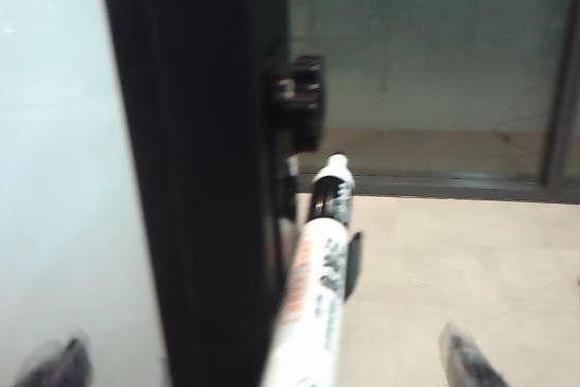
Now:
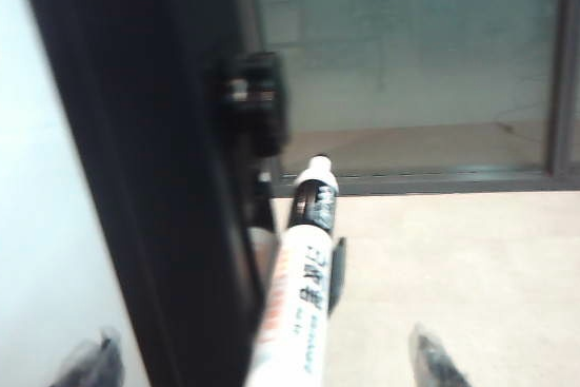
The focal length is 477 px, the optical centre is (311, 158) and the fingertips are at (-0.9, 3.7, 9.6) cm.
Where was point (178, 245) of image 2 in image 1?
[216, 228]
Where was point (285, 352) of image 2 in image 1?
[307, 332]
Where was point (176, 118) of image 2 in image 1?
[231, 112]
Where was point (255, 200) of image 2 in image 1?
[285, 192]
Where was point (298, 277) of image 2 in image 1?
[319, 266]
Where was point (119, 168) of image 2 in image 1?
[171, 153]
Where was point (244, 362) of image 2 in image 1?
[266, 341]
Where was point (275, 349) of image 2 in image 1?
[298, 329]
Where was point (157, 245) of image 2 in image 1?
[197, 227]
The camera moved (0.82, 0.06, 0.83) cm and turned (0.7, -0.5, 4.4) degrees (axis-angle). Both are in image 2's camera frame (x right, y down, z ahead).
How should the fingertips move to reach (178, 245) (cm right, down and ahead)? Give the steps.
In image 1: (216, 228)
Lens distortion: small
Corrected for the turn = (216, 228) rotated by (-0.7, 0.5, -4.4) degrees = (226, 241)
Parallax in x = 226 - 178 = 48 px
Pixels from centre = 226 - 311 = -85 px
Depth = (focal length * move right - pixels from centre * move ahead) / parallax = (477 * 0.82 - (-85) * 0.83) / 48 = (391.14 - (-70.55)) / 48 = 461.69 / 48 = 9.6 cm
Right of the camera = (x - centre x) * depth / focal length = (178 - 311) * 9.6 / 477 = -2.7 cm
Down from the camera = (y - centre y) * depth / focal length = (245 - 158) * 9.6 / 477 = 1.8 cm
Offset = (right, down, depth) - fingertips = (-2.7, 1.8, 9.6) - (-0.9, 3.7, 9.6) = (-1.8, -1.9, 0.0) cm
Is that point where the fingertips would close? maybe
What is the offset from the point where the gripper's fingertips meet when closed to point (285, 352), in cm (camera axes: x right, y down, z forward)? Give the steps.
In image 1: (307, 332)
Lens distortion: small
Corrected for the turn = (307, 332) rotated by (-0.7, 0.5, -4.4) degrees = (325, 338)
Parallax in x = 325 - 285 = 40 px
Pixels from centre = 325 - 311 = 14 px
Depth = (focal length * move right - pixels from centre * move ahead) / parallax = (477 * 0.82 - 14 * 0.83) / 40 = (391.14 - 11.62) / 40 = 379.52 / 40 = 9.5 cm
Right of the camera = (x - centre x) * depth / focal length = (285 - 311) * 9.5 / 477 = -0.5 cm
Down from the camera = (y - centre y) * depth / focal length = (352 - 158) * 9.5 / 477 = 3.9 cm
Offset = (right, down, depth) - fingertips = (-0.5, 3.9, 9.5) - (-0.9, 3.7, 9.6) = (0.4, 0.2, -0.1) cm
Is that point where the fingertips would close? yes
